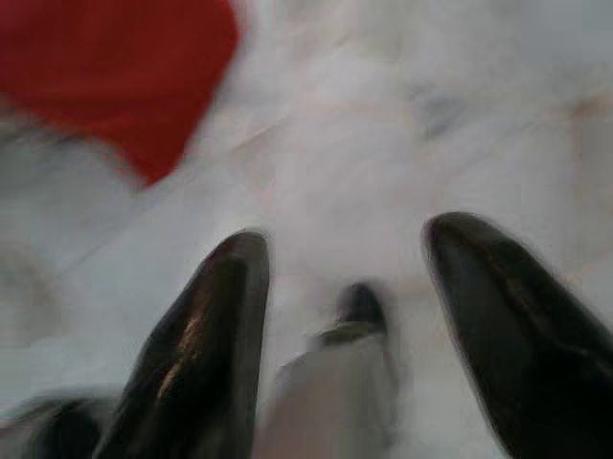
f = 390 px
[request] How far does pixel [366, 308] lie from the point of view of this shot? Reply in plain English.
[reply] The camera sees pixel [366, 308] at a depth of 23.5 inches.
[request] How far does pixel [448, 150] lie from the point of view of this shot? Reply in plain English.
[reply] The camera sees pixel [448, 150] at a depth of 24.6 inches.
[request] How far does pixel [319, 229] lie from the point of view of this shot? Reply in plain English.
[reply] The camera sees pixel [319, 229] at a depth of 25.6 inches.
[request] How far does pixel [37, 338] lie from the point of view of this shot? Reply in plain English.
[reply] The camera sees pixel [37, 338] at a depth of 32.1 inches.
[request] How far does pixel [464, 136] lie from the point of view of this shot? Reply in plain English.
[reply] The camera sees pixel [464, 136] at a depth of 24.6 inches.
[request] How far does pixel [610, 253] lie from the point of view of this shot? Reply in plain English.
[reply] The camera sees pixel [610, 253] at a depth of 22.5 inches.
